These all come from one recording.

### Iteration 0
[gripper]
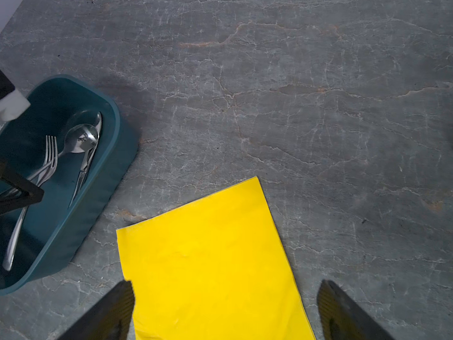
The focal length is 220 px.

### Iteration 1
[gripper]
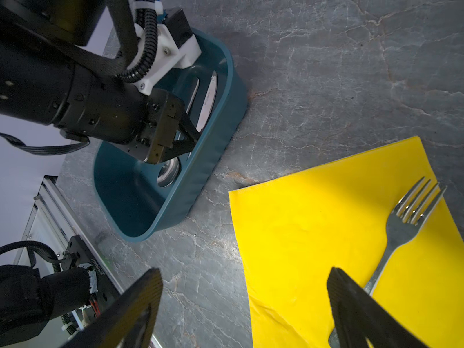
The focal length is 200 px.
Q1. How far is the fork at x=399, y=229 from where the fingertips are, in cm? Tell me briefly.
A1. Estimated at 15.8 centimeters.


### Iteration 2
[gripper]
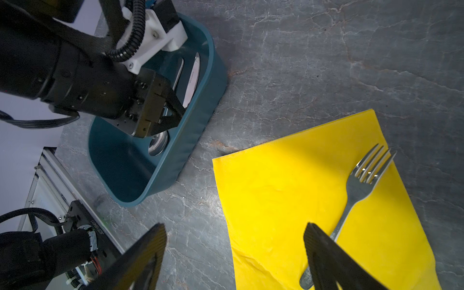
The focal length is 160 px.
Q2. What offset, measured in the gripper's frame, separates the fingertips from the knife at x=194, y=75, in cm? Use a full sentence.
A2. 6.4 centimeters left, 5.5 centimeters up and 22.6 centimeters forward to get there.

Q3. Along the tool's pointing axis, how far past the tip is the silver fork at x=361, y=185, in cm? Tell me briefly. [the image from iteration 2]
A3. About 6.8 centimeters.


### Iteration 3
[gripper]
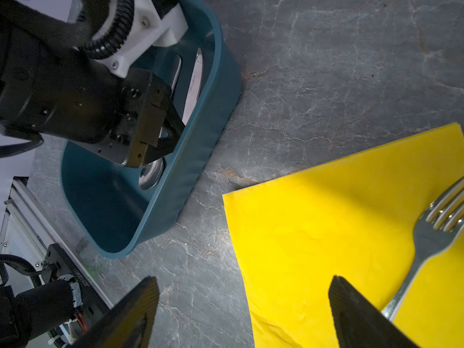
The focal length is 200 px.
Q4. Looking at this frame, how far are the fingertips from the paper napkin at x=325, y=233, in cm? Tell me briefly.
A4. 11.1 centimeters away.

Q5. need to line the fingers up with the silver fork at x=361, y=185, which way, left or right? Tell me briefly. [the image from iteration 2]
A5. Should be right.

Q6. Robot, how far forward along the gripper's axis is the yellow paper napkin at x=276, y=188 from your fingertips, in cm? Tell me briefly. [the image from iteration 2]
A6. Estimated 9.4 centimeters.

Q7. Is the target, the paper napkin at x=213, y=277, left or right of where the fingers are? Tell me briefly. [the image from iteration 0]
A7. Confirmed: left.

